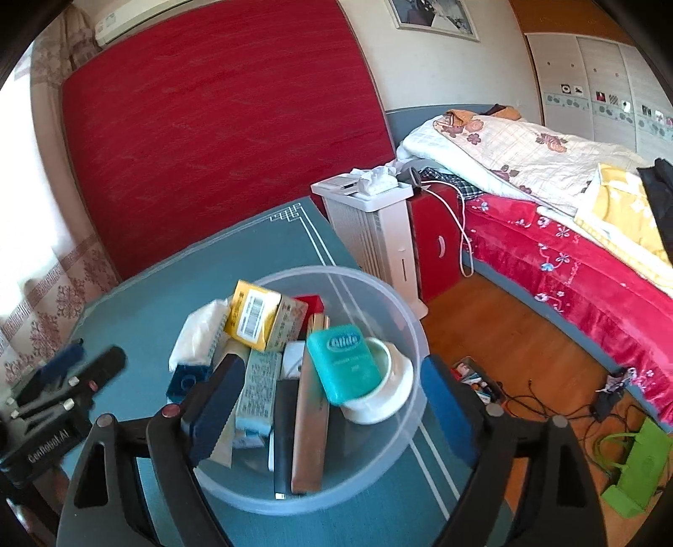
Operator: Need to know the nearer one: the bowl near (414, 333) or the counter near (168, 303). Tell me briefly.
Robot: The bowl sits closer.
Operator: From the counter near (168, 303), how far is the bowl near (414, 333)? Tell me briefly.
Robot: roughly 15.9 in
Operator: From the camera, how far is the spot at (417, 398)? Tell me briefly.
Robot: Around 5.7 in.
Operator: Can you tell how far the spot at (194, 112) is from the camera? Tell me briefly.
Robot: I'd say 35.2 in.
